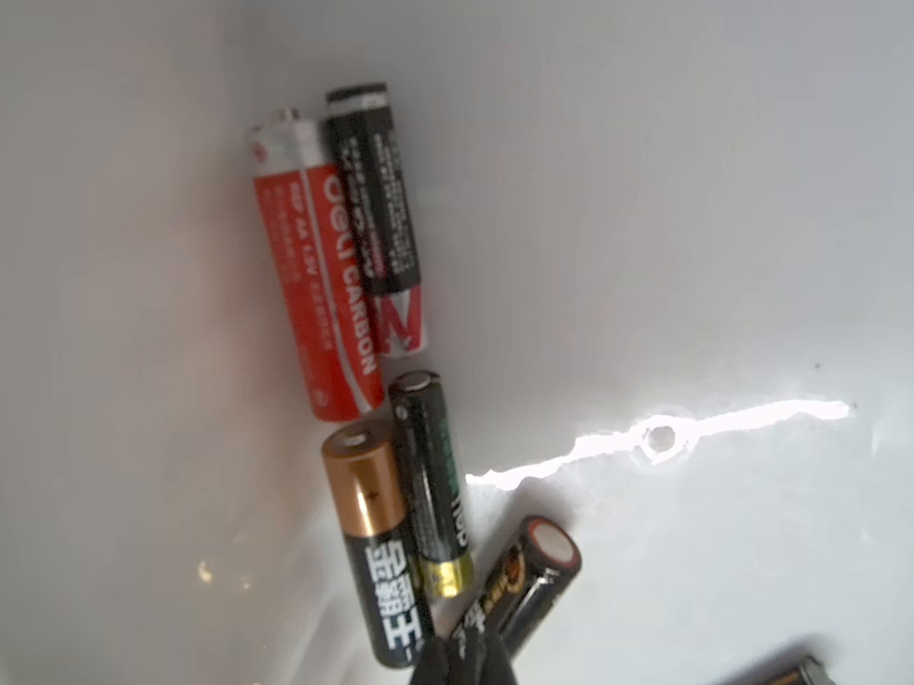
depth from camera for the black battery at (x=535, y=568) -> 118 mm.
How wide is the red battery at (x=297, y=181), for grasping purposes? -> 14 mm.
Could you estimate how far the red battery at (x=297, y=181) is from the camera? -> 94 mm.
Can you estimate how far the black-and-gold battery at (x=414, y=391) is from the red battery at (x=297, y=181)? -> 39 mm.
